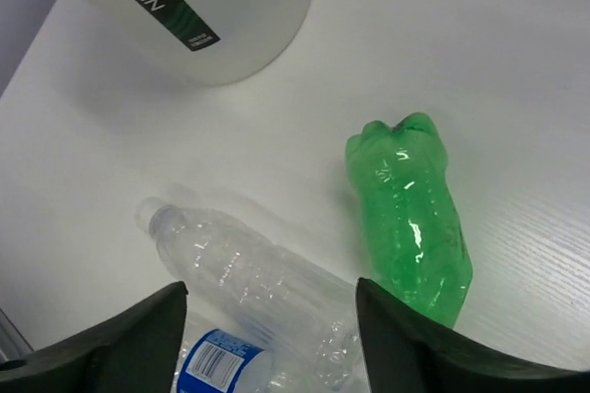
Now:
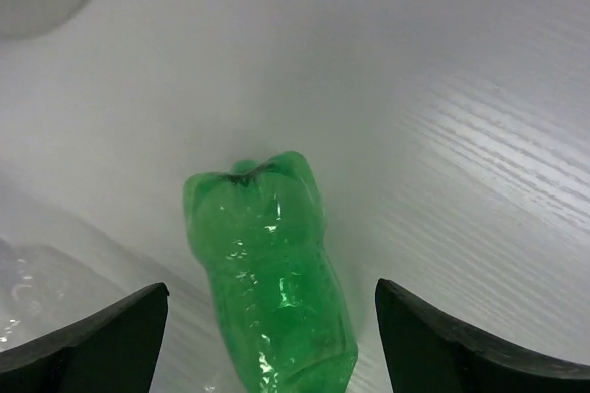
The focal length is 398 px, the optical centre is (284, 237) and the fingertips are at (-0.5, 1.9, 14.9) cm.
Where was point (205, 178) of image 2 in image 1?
[367, 129]
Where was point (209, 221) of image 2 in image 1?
[367, 158]
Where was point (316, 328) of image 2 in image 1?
[444, 230]
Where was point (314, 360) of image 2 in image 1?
[443, 253]
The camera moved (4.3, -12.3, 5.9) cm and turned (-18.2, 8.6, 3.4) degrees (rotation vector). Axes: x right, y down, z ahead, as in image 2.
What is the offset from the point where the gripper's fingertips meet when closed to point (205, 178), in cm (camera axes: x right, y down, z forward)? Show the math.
Same point in image 1: (367, 129)
Lens distortion: small
With the camera's turn undone = (367, 129) rotated by (18.2, -8.6, -3.4) degrees = (302, -25)
Parallax in y = -25 - 178 = -203 px
Pixels from centre = -25 - 237 = -262 px
Depth = (focal length × move down - pixels from centre × move ahead) / parallax = (398 × (-12.3) - (-262) × 5.9) / (-203) = (-4895.4 - (-1545.8)) / (-203) = -3349.6 / (-203) = 16.5 cm
Right of the camera = (x - centre x) × depth / focal length = (205 - 284) × 16.5 / 398 = -3.3 cm
Down from the camera = (y - centre y) × depth / focal length = (178 - 237) × 16.5 / 398 = -2.4 cm
From the fingertips = (right, down, depth) - fingertips = (-3.3, -2.4, 16.5) - (-0.5, 1.9, 14.9) = (-2.8, -4.3, 1.6) cm
Would the fingertips close on that exact spot? no
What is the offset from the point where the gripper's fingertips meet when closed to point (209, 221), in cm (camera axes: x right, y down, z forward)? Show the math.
Same point in image 1: (367, 158)
Lens distortion: small
With the camera's turn undone = (367, 158) rotated by (18.2, -8.6, -3.4) degrees = (303, 12)
Parallax in y = 12 - 221 = -209 px
Pixels from centre = 12 - 237 = -225 px
Depth = (focal length × move down - pixels from centre × move ahead) / parallax = (398 × (-12.3) - (-225) × 5.9) / (-209) = (-4895.4 - (-1327.5)) / (-209) = -3567.9 / (-209) = 17.1 cm
Right of the camera = (x - centre x) × depth / focal length = (209 - 284) × 17.1 / 398 = -3.2 cm
Down from the camera = (y - centre y) × depth / focal length = (221 - 237) × 17.1 / 398 = -0.7 cm
From the fingertips = (right, down, depth) - fingertips = (-3.2, -0.7, 17.1) - (-0.5, 1.9, 14.9) = (-2.7, -2.6, 2.2) cm
Would the fingertips close on that exact spot? no
